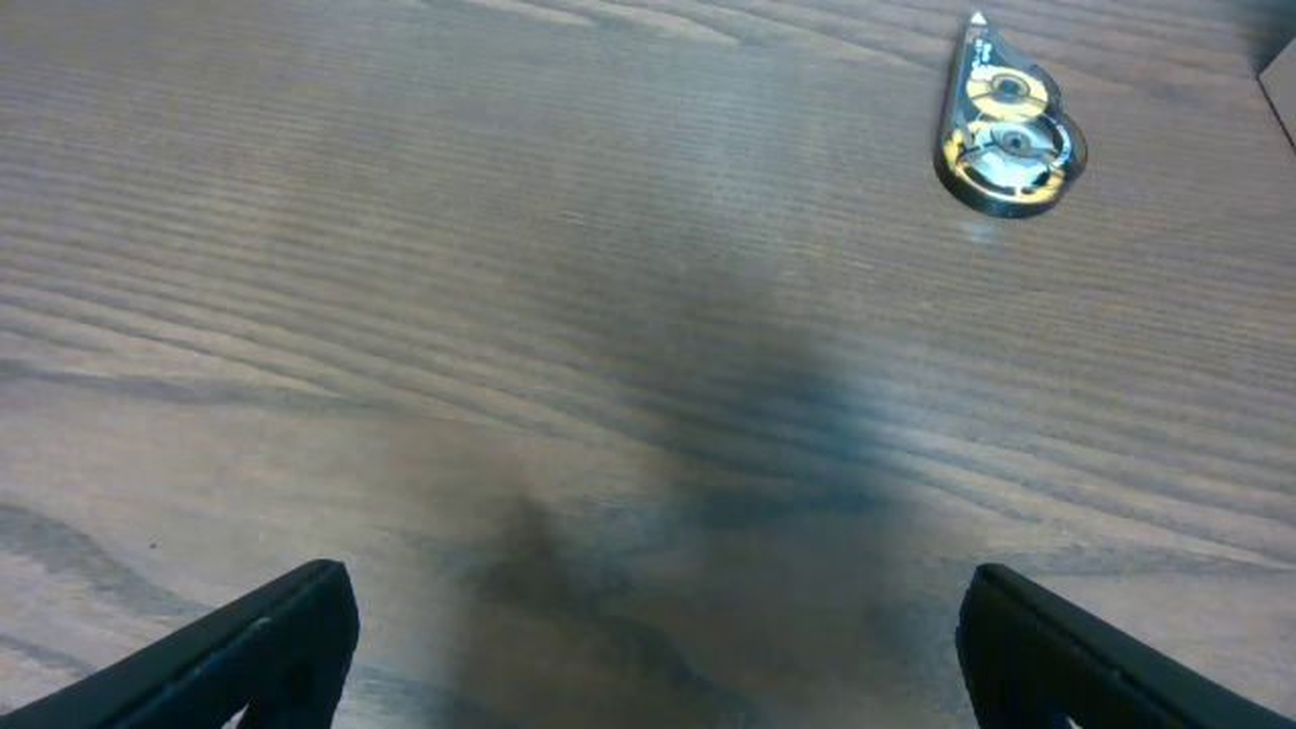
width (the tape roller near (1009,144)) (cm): 5.6
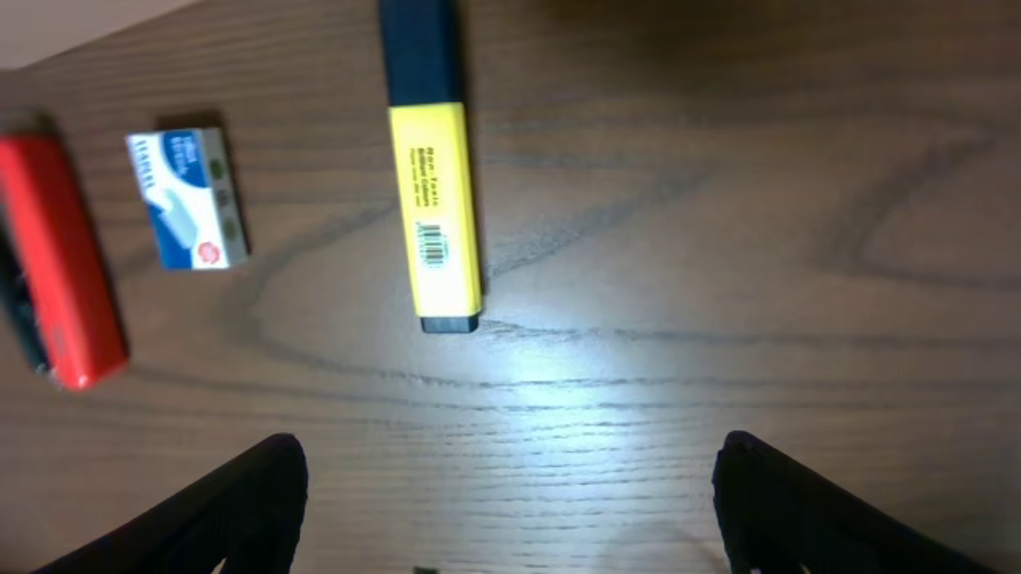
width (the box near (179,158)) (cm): 3.1
